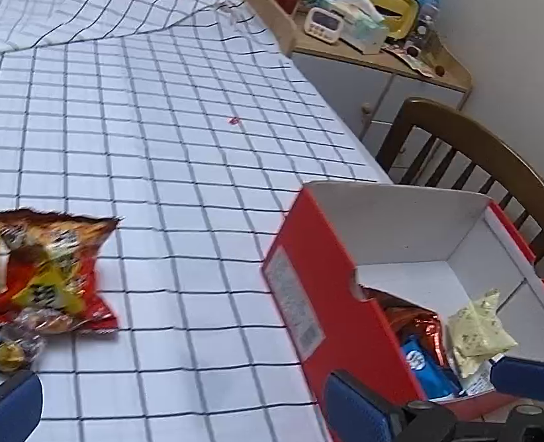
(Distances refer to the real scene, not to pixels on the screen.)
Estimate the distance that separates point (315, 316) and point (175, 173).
The Euclidean distance from point (315, 316) to point (175, 173) measures 24.1 centimetres.
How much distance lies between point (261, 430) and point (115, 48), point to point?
Measured in 3D, the distance from point (261, 430) to point (115, 48) is 62.2 centimetres.
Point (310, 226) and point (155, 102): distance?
The Euclidean distance from point (310, 226) to point (155, 102) measures 34.4 centimetres.
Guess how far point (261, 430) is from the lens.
Seen from the camera, point (261, 430) lies at a depth of 35.1 centimetres.
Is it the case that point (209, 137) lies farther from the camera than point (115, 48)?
No
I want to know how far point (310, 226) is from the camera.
The camera is separated from point (310, 226) by 40.4 centimetres.
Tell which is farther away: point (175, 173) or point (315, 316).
As for point (175, 173) and point (315, 316), the farther away is point (175, 173).
